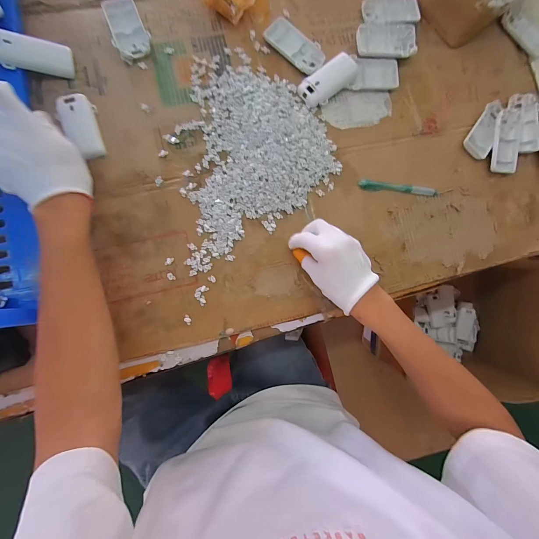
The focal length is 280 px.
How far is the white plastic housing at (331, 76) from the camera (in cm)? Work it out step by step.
Opposite edges: (302, 99), (355, 61)
True size across the line of sight ≈ 10.1 cm
Size in the image = sqrt((355 - 302)^2 + (99 - 61)^2) = 65 px
Distance = focal length * true size / size in the image = 280 * 10.1 / 65 = 43.5 cm
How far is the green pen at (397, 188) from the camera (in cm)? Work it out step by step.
Opposite edges: (357, 184), (438, 193)
True size across the line of sight ≈ 12.8 cm
Size in the image = sqrt((438 - 357)^2 + (193 - 184)^2) = 81 px
Distance = focal length * true size / size in the image = 280 * 12.8 / 81 = 44.2 cm
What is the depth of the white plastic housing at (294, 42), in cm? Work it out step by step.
Opposite edges: (269, 25), (320, 67)
True size across the line of sight ≈ 10.3 cm
Size in the image = sqrt((320 - 269)^2 + (67 - 25)^2) = 66 px
Distance = focal length * true size / size in the image = 280 * 10.3 / 66 = 43.7 cm
